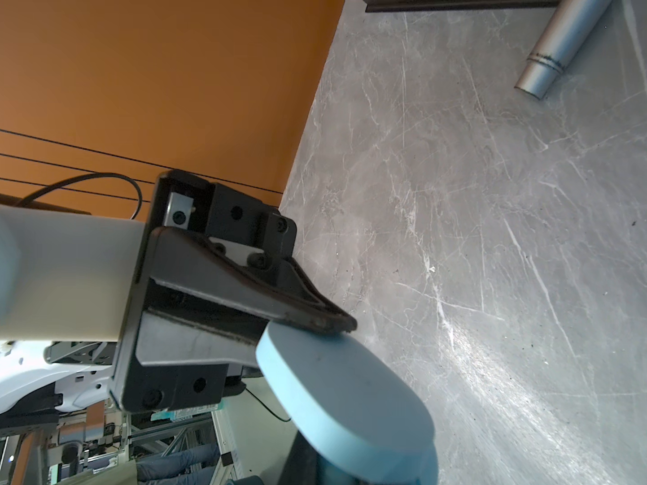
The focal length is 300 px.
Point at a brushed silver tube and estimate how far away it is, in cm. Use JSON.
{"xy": [568, 28], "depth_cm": 23.8}
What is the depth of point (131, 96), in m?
0.496
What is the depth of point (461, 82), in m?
0.337
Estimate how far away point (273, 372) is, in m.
0.081
